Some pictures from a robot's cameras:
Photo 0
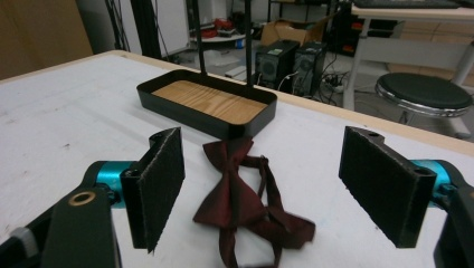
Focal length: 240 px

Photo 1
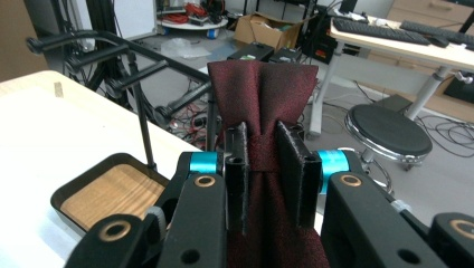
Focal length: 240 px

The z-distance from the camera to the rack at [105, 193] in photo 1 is eleven inches.
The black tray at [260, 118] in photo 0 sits twelve inches from the camera.
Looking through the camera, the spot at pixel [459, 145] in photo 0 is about twelve inches away.
